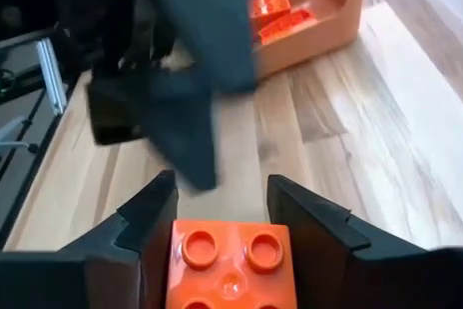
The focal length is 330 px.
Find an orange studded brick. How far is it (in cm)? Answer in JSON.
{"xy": [231, 261], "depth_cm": 8.1}
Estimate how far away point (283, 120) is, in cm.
33.7
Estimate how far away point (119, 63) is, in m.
0.157
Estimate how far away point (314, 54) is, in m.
0.366
